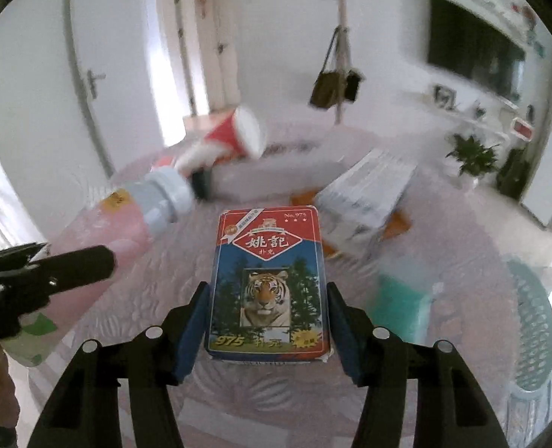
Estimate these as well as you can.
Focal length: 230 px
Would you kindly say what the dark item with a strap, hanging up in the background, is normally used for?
It is normally used for carrying personal belongings.
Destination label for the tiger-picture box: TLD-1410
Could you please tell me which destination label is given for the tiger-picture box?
The destination label for the tiger-picture box is TLD-1410.
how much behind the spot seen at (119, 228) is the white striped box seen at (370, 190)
6.9 centimeters
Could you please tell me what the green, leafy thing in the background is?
A potted plant
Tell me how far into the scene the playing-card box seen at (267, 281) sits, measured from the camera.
11.0 centimeters
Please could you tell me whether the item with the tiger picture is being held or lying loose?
Held in the gripper
